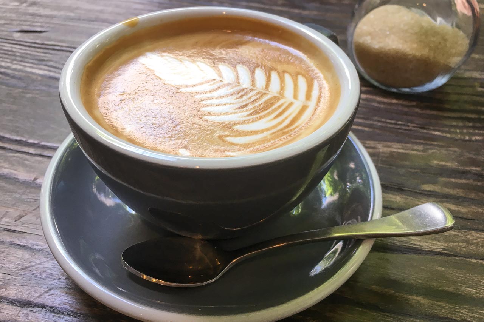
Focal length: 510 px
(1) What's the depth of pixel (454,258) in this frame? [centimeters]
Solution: I'd estimate 22.1 cm.
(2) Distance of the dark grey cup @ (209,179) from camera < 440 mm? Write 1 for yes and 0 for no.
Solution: 1
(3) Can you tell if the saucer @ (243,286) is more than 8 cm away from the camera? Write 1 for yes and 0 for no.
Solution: 1
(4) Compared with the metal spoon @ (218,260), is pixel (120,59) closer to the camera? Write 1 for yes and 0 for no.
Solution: 0
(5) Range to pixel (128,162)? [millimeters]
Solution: Pixel (128,162) sits about 180 mm away.
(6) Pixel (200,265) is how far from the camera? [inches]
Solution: Its depth is about 8.0 in.
